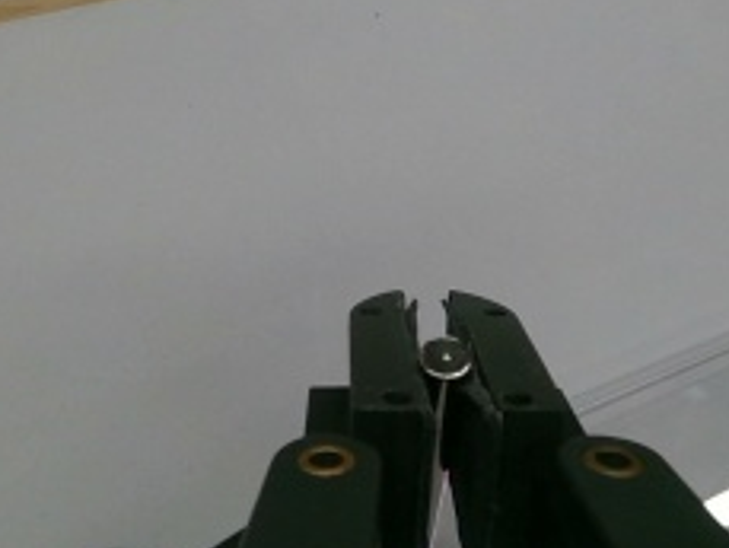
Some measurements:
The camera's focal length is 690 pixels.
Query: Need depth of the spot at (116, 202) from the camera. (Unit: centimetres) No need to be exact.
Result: 20 centimetres.
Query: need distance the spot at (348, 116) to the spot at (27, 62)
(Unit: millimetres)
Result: 120 millimetres.
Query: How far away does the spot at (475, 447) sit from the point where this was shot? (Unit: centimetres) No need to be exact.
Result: 8 centimetres.
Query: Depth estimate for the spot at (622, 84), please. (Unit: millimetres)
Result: 238 millimetres.
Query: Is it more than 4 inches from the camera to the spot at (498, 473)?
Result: No.
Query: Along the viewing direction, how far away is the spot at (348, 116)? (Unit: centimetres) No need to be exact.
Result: 23 centimetres.
